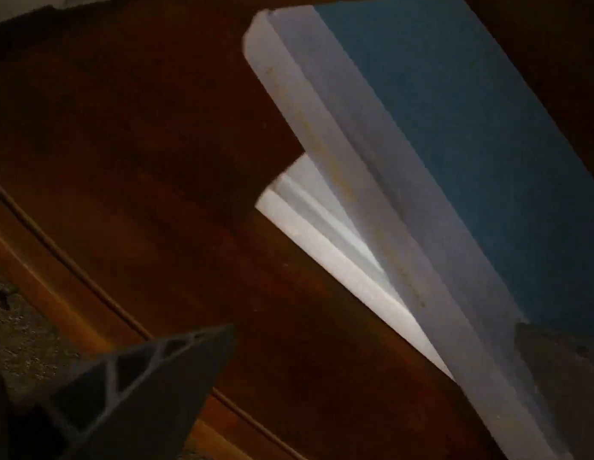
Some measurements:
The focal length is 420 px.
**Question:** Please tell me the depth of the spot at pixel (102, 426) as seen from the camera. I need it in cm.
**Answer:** 6.9 cm

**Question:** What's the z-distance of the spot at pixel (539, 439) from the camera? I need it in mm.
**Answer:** 162 mm

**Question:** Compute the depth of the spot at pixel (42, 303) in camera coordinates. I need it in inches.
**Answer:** 7.2 in

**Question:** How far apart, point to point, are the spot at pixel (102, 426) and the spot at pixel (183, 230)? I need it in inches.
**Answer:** 5.2 in

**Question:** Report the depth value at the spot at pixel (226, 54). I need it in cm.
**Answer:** 24.2 cm

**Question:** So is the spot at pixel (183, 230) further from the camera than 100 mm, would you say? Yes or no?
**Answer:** yes

